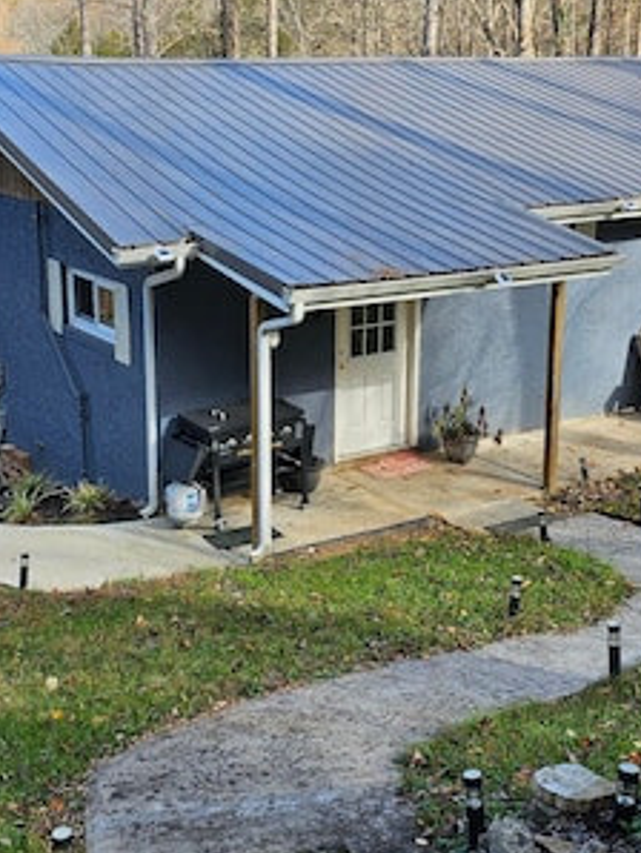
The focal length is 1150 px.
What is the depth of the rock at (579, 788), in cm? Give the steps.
Endpoints: (531, 788), (616, 788)
Actual size ≈ 31.6 cm
Apparent size = 616 − 531 = 85 px
Depth = focal length × actual size / apparent size = 1150 × 31.6 / 85 = 427.5 cm
